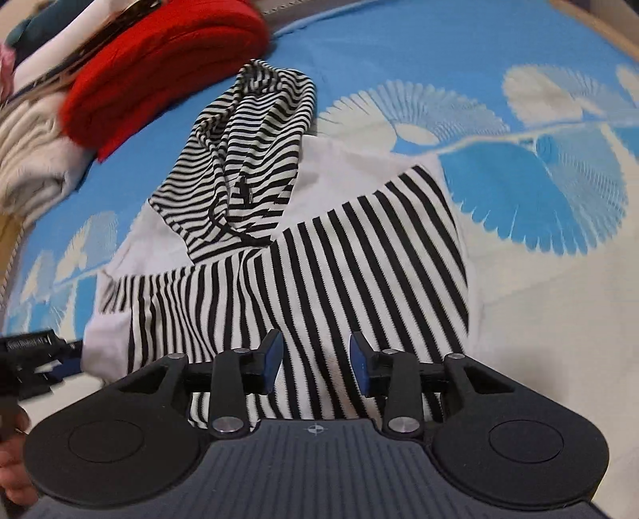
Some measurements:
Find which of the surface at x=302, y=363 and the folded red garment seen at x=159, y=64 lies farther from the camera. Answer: Farther: the folded red garment seen at x=159, y=64
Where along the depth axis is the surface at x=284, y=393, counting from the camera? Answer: Roughly 22.5cm.
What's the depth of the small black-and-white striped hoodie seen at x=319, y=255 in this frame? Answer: Approximately 26.9cm.
